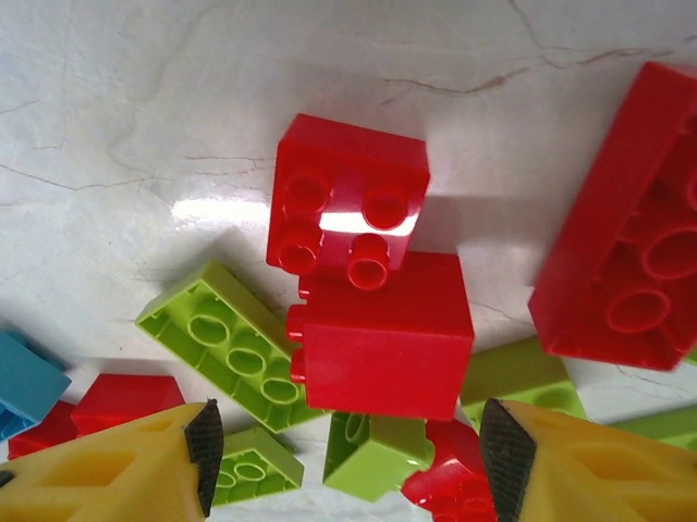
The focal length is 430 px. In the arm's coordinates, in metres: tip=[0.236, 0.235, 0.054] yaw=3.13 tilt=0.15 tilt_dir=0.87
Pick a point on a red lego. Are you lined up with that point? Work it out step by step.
Red lego: at (613, 299)
Spot straight below the gripper: (355, 373)
Error right in the picture ≈ 0.058 m
Error up in the picture ≈ 0.021 m
Picture right, in the arm's axes = (cos(yaw), sin(yaw)) = (cos(3.13), sin(3.13)) = (-1.000, 0.012)
Picture up, in the arm's axes = (-sin(yaw), cos(yaw)) = (-0.012, -1.000)
Move = error right * picture right + error up * picture up = 0.058 * (-1.000, 0.012) + 0.021 * (-0.012, -1.000) = (-0.058, -0.020) m
Goal = tip + move = (0.236, 0.235) + (-0.058, -0.020) = (0.178, 0.215) m
Distance to move = sqrt((-0.058)^2 + (-0.020)^2) = 0.061 m
Lined up (within 0.02 m)? 0.061 >= 0.02, so no
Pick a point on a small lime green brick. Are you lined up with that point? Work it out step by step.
Small lime green brick: at (209, 320)
Spot straight below the gripper: (355, 373)
Error right in the picture ≈ -0.047 m
Error up in the picture ≈ -0.006 m (measured parallel to the ground, though from here the point appears above the landing spot)
Picture right, in the arm's axes = (cos(yaw), sin(yaw)) = (cos(3.13), sin(3.13)) = (-1.000, 0.012)
Picture up, in the arm's axes = (-sin(yaw), cos(yaw)) = (-0.012, -1.000)
Move = error right * picture right + error up * picture up = -0.047 * (-1.000, 0.012) + (-0.006) * (-0.012, -1.000) = (0.047, 0.005) m
Goal = tip + move = (0.236, 0.235) + (0.047, 0.005) = (0.283, 0.240) m
Distance to move = sqrt(0.047^2 + 0.005^2) = 0.047 m
Lined up (within 0.02 m)? 0.047 >= 0.02, so no
